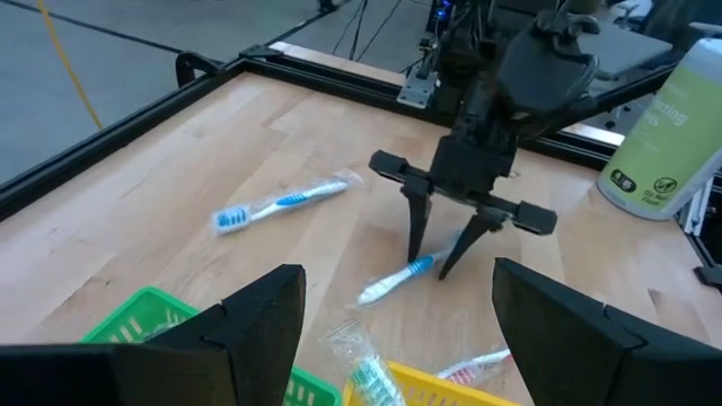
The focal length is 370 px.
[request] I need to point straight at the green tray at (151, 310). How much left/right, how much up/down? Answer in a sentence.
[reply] The alignment correction needed for the green tray in the gripper's own frame is 150 millimeters left and 90 millimeters down.
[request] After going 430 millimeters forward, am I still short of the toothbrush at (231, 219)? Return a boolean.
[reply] False
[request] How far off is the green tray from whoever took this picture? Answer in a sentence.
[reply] The camera's distance to the green tray comes out to 238 millimeters.
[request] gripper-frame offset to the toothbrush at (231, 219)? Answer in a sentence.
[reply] The fingertips will meet the toothbrush at (231, 219) after a gripper-frame move of 144 millimeters left, 82 millimeters down and 243 millimeters forward.
